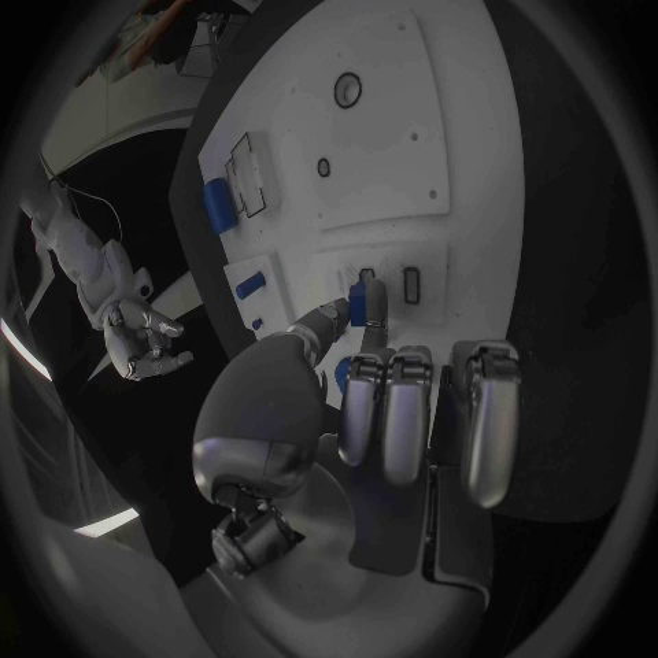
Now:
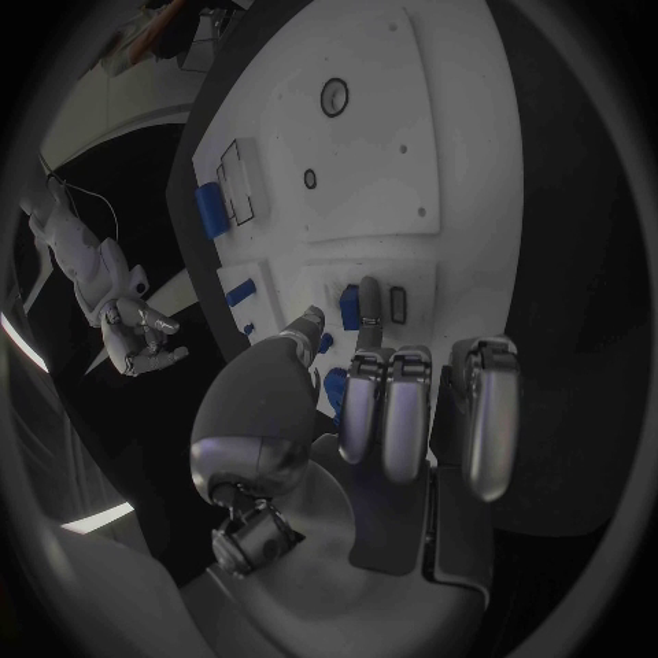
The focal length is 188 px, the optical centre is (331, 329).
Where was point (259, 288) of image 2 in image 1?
[269, 280]
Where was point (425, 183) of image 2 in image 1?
[435, 167]
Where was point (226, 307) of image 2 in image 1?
[233, 304]
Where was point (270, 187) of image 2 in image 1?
[281, 178]
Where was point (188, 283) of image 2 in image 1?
[192, 285]
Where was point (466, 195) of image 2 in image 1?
[473, 178]
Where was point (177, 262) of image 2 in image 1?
[181, 265]
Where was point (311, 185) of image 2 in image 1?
[325, 174]
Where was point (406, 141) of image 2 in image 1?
[417, 130]
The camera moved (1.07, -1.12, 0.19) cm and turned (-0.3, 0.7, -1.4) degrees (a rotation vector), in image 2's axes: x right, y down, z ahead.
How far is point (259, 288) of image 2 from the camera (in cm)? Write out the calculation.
Same point in image 1: (269, 280)
Lens distortion: too large to triangulate
Depth ≈ 22.5 cm
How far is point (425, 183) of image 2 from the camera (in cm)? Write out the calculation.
Same point in image 1: (435, 167)
Lens distortion: too large to triangulate
Depth ≈ 8.2 cm
